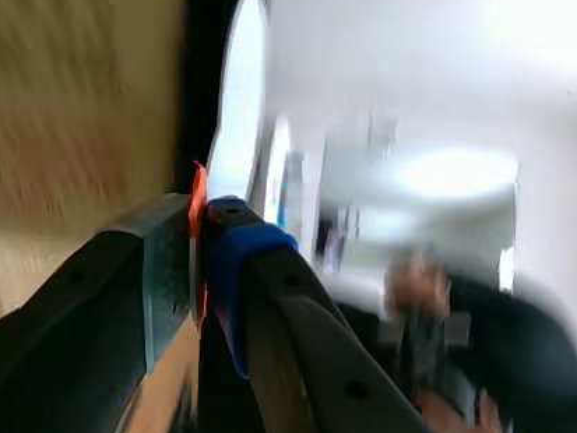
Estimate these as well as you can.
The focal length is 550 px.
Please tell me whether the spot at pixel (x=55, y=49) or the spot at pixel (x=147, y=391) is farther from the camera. The spot at pixel (x=147, y=391)
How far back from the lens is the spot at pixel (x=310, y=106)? 2.50 meters
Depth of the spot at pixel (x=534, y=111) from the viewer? 2.24 meters
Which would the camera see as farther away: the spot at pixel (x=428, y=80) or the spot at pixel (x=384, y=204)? The spot at pixel (x=384, y=204)
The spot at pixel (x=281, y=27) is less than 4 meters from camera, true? Yes
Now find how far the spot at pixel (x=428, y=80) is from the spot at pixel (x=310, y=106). 0.56 meters
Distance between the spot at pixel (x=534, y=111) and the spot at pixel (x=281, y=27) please 1.08 meters
